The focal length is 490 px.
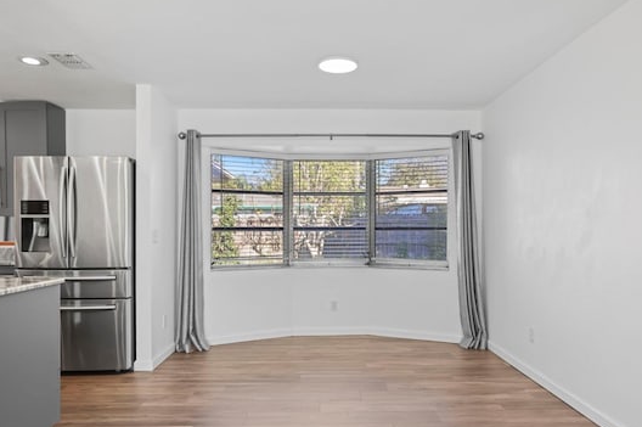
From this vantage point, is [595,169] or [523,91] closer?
[595,169]

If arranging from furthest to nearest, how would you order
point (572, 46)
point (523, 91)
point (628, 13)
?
point (523, 91), point (572, 46), point (628, 13)

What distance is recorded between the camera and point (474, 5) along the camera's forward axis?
8.83 feet

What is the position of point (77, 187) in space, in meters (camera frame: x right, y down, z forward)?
(-2.05, -0.21, 4.12)

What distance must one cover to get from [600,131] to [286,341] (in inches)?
141

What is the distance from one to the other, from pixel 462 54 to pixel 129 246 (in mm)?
3096

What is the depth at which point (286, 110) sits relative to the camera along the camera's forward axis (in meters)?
5.15

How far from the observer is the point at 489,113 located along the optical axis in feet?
16.0

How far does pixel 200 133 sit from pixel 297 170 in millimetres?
1197

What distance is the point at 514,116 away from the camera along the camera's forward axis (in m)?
4.23

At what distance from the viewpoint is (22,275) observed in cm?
412

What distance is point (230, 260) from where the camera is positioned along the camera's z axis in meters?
5.30

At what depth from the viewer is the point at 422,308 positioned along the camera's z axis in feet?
17.2

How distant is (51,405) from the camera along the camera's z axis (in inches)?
103

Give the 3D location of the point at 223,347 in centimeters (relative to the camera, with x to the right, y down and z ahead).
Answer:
(-100, 136, 497)

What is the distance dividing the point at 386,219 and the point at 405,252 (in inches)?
17.3

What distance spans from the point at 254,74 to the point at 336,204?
211 centimetres

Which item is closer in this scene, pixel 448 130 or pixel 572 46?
pixel 572 46

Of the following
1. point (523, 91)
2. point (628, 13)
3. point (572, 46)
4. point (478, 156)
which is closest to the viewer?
point (628, 13)

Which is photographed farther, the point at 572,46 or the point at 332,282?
the point at 332,282

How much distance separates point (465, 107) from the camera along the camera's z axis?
5034 mm

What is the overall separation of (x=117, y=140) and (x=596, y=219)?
179 inches

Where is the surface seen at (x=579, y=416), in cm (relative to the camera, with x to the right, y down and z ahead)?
(164, 129, 306)
